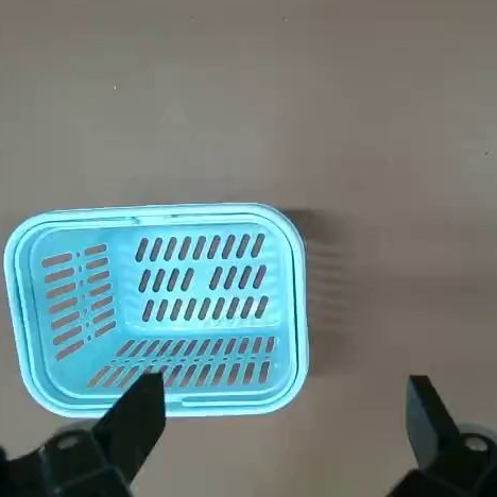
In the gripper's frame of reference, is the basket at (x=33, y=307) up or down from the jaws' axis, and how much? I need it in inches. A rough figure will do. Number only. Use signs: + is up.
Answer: -2
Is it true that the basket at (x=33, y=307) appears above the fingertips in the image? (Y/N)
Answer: Y
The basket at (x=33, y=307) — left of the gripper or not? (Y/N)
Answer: Y
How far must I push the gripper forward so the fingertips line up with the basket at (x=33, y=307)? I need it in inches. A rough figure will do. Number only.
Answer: 12
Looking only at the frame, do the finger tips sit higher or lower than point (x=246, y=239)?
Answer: lower
